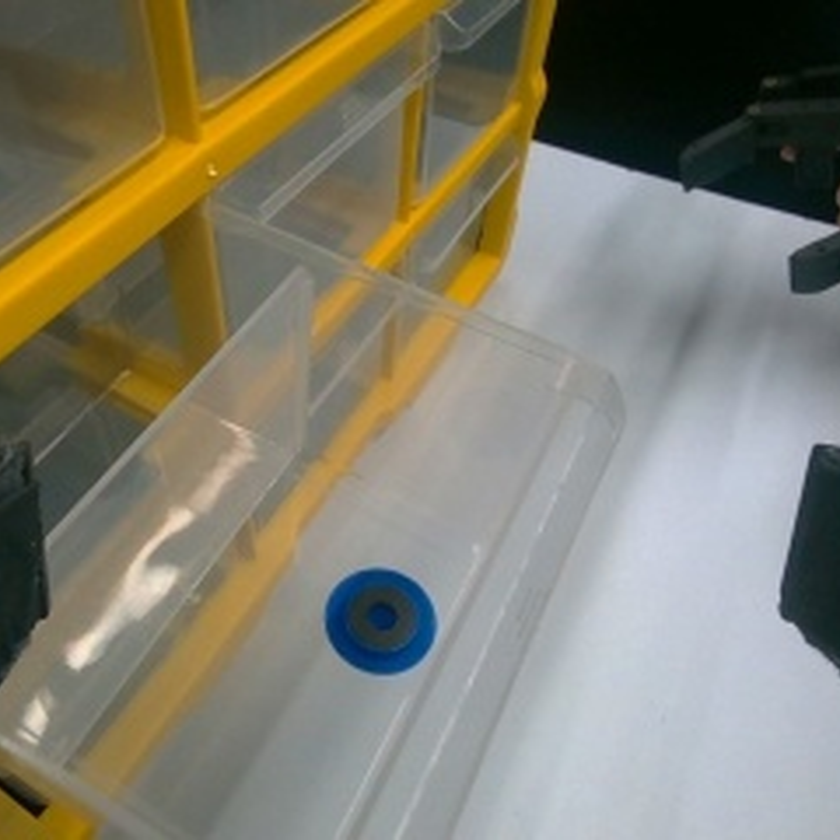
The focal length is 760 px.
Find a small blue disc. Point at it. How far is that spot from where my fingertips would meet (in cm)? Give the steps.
Where the fingertips would meet: pixel (411, 470), depth ≈ 11.4 cm
Small blue disc: pixel (379, 607), depth ≈ 20.0 cm
Ahead = object depth − fingertip depth = 20.0 − 11.4 = 8.6 cm
Right of the fingertips ≈ -0.1 cm
Down from the fingertips ≈ 4.2 cm
Straight-line distance = √(ahead² + right² + down²) = √(8.6² + (-0.1)² + 4.2²) = 9.6 cm
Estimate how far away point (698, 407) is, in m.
0.414
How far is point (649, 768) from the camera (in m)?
0.296
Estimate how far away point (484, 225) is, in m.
0.444
